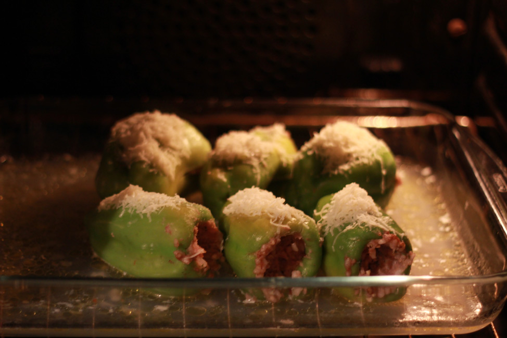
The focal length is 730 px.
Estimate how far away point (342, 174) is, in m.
0.570
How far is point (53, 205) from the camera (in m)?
0.619
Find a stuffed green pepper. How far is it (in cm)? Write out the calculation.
Position in the image: (155, 235)
Edge pixels: (89, 220), (221, 249)
Size in the image = sqrt((221 - 89)^2 + (249 - 220)^2) = 135 px
Real size: about 9.5 cm
Depth = focal length * real size / size in the image = 730 * 9.5 / 135 = 51.4 cm
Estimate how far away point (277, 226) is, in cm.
49.5
